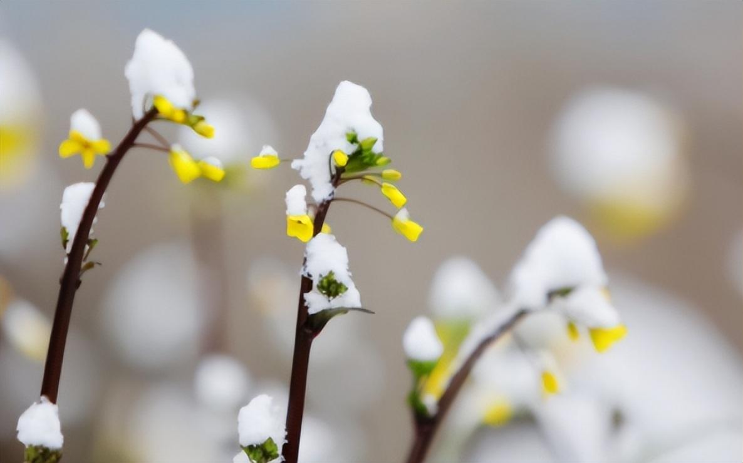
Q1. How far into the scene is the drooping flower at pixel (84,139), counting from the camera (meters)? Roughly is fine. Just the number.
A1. 0.21

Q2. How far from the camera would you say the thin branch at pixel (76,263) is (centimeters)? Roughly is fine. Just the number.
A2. 22

